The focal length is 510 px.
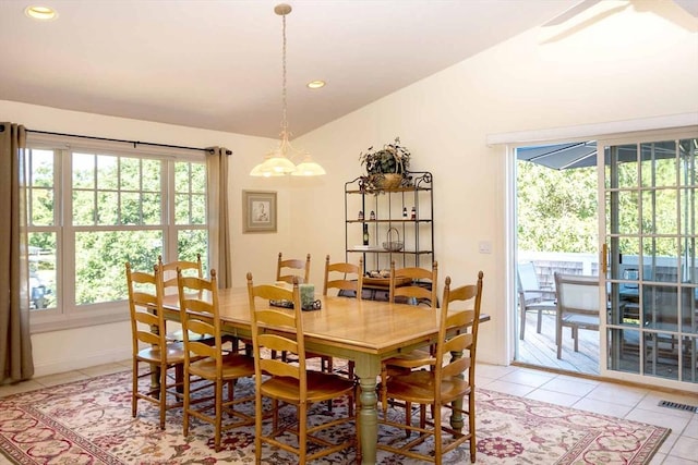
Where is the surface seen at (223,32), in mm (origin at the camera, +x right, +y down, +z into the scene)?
(-900, -1434, 3664)

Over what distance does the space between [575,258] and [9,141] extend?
23.2ft

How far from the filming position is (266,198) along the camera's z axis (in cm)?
620

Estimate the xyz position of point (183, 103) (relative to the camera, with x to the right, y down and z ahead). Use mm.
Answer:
(-1559, -1214, 4840)

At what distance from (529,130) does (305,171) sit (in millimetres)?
2182

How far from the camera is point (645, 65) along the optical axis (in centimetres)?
390

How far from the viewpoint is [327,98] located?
5227mm

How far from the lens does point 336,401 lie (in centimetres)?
378

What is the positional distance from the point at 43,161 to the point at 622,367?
5193mm

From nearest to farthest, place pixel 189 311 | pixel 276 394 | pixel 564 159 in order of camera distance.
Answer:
pixel 276 394 < pixel 189 311 < pixel 564 159

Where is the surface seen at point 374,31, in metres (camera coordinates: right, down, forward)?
(0.20, -1.55, 3.93)

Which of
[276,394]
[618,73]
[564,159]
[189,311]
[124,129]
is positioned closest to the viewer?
[276,394]

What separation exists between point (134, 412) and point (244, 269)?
2647 mm

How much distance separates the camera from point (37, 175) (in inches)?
176

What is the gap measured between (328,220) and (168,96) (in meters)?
2.29

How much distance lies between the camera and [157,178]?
5262 mm

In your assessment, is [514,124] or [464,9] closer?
[464,9]

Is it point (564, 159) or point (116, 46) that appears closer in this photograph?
point (116, 46)

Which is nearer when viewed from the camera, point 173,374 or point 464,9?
point 464,9

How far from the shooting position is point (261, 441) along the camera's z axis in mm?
2697

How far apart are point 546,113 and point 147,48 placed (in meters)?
3.24

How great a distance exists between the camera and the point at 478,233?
190 inches

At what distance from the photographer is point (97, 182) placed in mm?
4828
